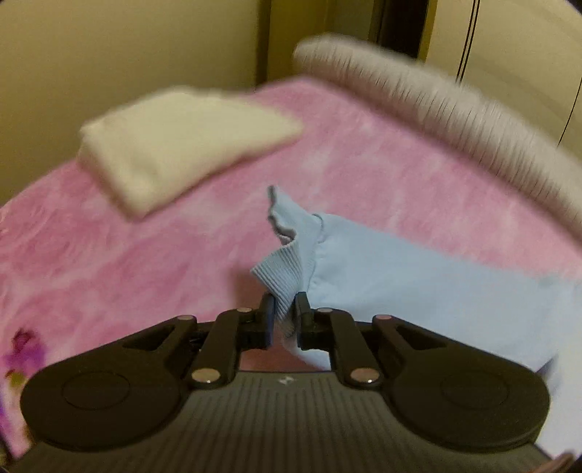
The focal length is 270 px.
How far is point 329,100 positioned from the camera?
0.651 m

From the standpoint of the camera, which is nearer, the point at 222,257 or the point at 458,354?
the point at 458,354

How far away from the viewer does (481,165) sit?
0.485 meters

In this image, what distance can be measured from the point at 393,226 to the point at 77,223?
1.443ft

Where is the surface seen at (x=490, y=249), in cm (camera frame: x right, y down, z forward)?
(33.8, 2.4, 35.0)

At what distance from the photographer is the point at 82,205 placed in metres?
0.304

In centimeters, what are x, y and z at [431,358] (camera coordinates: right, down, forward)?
(4.1, 3.4, 6.2)

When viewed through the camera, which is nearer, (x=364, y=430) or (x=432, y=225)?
(x=364, y=430)

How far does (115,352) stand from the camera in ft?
0.201

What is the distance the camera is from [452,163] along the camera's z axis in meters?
0.511

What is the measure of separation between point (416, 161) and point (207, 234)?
1.437 ft

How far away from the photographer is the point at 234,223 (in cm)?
32.5

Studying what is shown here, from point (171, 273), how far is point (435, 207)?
40.7 centimetres

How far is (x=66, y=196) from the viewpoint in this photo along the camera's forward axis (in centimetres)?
31.1

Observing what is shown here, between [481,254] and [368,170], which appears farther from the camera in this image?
[368,170]

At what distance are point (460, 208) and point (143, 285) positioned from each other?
0.501 metres

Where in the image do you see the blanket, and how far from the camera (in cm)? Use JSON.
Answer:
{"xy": [108, 262], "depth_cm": 25.8}

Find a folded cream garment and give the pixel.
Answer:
(174, 145)

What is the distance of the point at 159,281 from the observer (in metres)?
0.259
